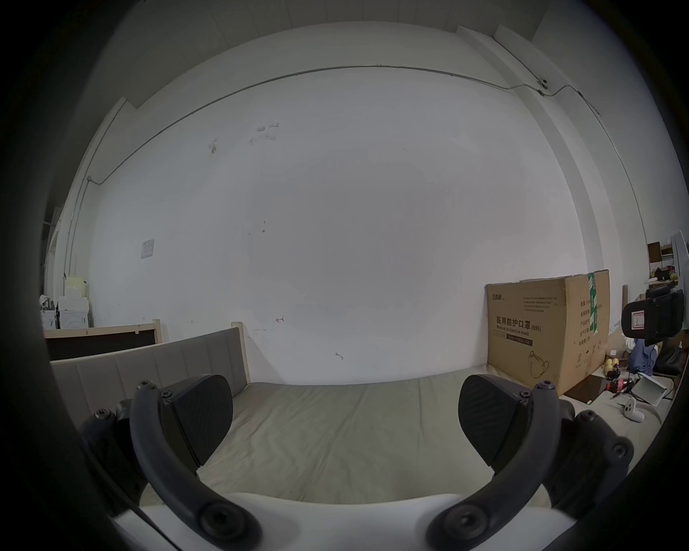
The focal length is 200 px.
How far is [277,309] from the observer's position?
1.151 meters

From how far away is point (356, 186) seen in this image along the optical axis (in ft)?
3.879

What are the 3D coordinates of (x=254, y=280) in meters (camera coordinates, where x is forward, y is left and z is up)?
(1.176, 0.559, -0.025)

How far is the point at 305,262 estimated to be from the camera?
45.82 inches

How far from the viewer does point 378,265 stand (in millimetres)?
1134

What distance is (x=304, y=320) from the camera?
113.6 centimetres

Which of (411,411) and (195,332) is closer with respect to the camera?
(411,411)

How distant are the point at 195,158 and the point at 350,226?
1.606 meters

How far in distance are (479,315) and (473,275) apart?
0.827 ft

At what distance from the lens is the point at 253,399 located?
0.866m

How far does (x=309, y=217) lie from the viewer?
3.891ft

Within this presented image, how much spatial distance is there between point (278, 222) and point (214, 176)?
0.774 metres

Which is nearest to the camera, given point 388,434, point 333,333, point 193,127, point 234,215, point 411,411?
point 388,434

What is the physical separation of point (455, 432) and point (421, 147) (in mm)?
1596

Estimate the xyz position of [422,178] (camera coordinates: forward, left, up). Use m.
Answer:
(1.158, -0.501, 0.633)

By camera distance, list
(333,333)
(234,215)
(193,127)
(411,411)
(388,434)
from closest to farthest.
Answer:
(388,434) → (411,411) → (333,333) → (234,215) → (193,127)

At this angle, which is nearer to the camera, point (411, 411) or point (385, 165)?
point (411, 411)

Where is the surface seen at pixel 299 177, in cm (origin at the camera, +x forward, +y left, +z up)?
(121.6, 29.9, 65.3)

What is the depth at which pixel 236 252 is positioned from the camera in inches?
47.29

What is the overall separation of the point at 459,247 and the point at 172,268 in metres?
2.070

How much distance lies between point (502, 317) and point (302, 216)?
1.321 m

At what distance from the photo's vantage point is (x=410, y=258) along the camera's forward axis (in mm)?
1125

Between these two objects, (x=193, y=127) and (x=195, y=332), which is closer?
(x=195, y=332)
